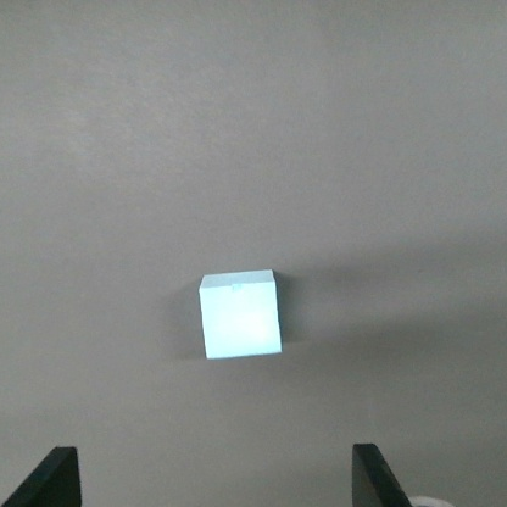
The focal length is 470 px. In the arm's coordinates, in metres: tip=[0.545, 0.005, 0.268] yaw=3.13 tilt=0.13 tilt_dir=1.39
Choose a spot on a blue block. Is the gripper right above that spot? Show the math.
Blue block: pixel (239, 310)
Where the gripper would land: (240, 320)
Gap right in the picture ≈ 0.000 m
Gap up in the picture ≈ 0.008 m
Picture right, in the arm's axes = (cos(yaw), sin(yaw)) = (cos(3.13), sin(3.13)) = (-1.000, 0.012)
Picture up, in the arm's axes = (-sin(yaw), cos(yaw)) = (-0.012, -1.000)
Move = gap right · picture right + gap up · picture up = 0.000 · (-1.000, 0.012) + 0.008 · (-0.012, -1.000) = (0.000, -0.008) m
Goal = tip + move = (0.545, 0.005) + (0.000, -0.008) = (0.545, -0.003) m
Distance to move = √(0.000² + (-0.008)²) = 0.008 m
Lined up (within 0.02 m)? 0.008 < 0.02, so yes
